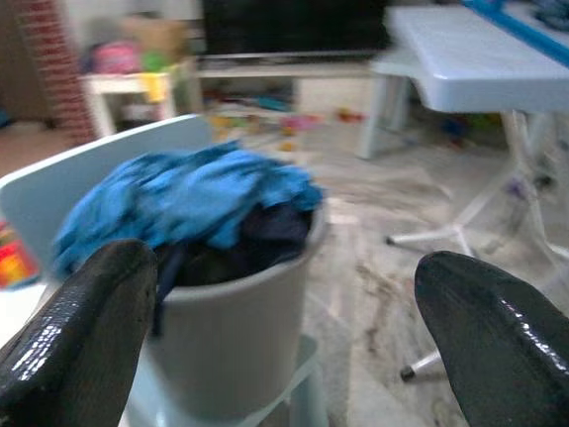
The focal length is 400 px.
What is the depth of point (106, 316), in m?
0.07
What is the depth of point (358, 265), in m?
1.34
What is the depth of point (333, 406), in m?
0.94
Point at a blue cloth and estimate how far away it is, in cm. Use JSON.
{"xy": [174, 197], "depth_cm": 44.0}
